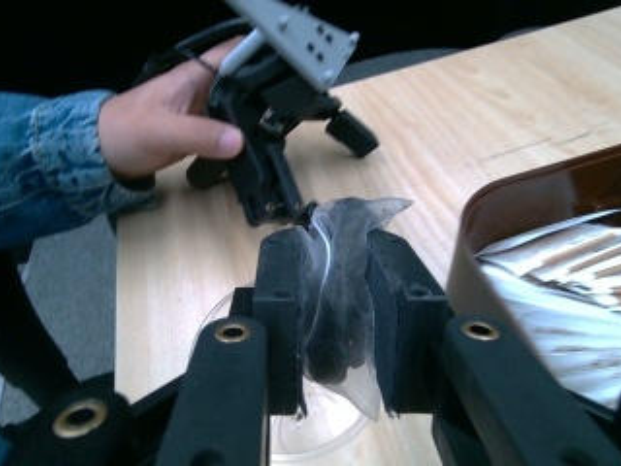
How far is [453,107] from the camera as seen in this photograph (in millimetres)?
375

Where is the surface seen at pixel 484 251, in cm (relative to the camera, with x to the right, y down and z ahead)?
(9.6, 1.0, 23.7)

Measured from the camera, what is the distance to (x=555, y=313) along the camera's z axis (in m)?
0.187

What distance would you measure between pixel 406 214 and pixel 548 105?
0.173 m

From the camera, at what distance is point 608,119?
343 millimetres

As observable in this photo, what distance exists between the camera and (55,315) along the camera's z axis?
3.903 feet

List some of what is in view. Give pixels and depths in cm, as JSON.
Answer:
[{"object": "cup", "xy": [311, 437], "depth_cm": 21.2}]

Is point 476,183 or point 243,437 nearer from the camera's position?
point 243,437

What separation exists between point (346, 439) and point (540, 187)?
16.8 cm

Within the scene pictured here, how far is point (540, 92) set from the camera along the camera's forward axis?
0.375 m

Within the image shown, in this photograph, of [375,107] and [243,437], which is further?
[375,107]

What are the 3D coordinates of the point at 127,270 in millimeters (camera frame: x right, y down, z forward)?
(-132, 27, 298)

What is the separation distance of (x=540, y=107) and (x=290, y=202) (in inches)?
9.82

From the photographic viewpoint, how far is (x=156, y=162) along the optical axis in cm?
26.3

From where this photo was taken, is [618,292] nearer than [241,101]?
Yes

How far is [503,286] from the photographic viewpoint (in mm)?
201

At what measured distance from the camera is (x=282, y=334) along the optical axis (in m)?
0.075

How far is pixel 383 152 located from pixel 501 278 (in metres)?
0.169
